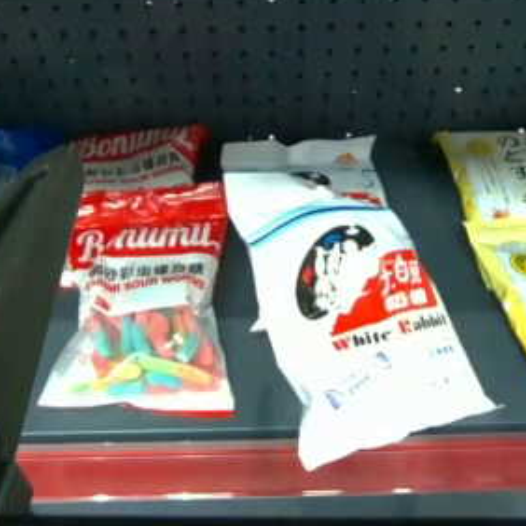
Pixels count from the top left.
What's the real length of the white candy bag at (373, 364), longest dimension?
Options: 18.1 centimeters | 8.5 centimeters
18.1 centimeters
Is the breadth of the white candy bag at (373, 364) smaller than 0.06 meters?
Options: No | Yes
No
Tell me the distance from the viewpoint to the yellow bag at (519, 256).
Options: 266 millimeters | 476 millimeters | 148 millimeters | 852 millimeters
476 millimeters
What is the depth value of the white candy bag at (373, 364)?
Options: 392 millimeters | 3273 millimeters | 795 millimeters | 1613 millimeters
392 millimeters
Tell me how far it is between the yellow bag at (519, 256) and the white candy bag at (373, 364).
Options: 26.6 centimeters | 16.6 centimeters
16.6 centimeters
